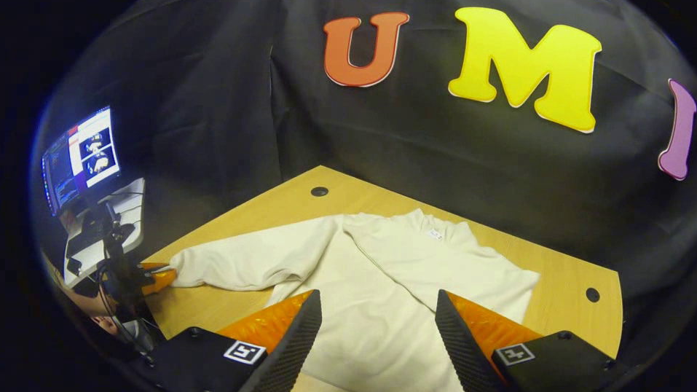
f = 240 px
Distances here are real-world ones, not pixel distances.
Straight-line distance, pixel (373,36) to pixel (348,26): 11.9 centimeters.
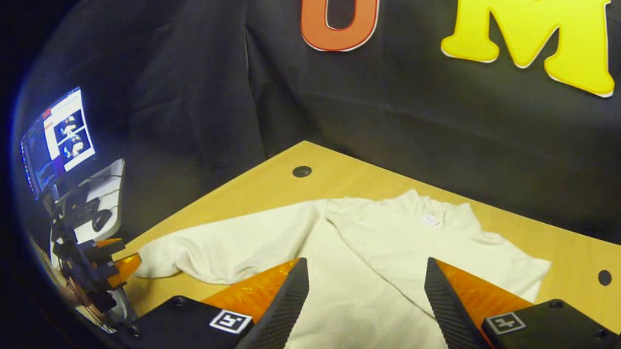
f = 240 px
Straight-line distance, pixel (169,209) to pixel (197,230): 70.8 centimeters.
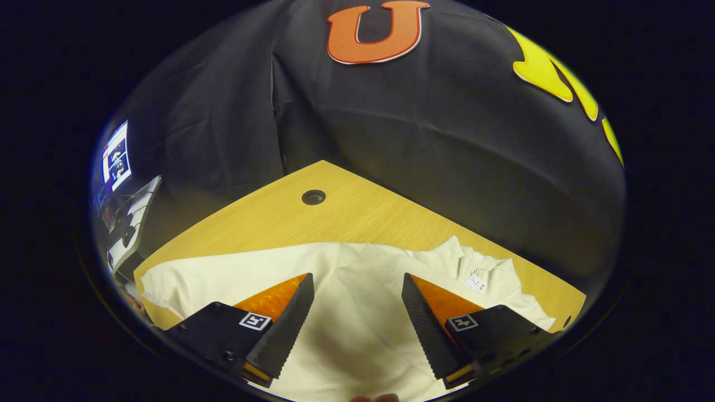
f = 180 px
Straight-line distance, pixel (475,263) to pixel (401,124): 33.0 centimeters.
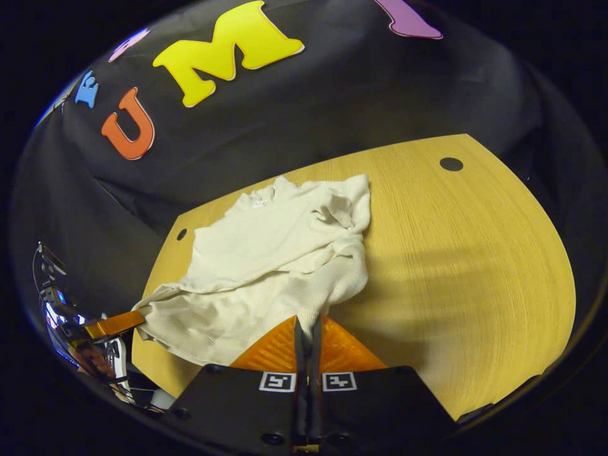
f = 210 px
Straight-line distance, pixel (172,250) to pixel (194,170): 32.8 centimeters.
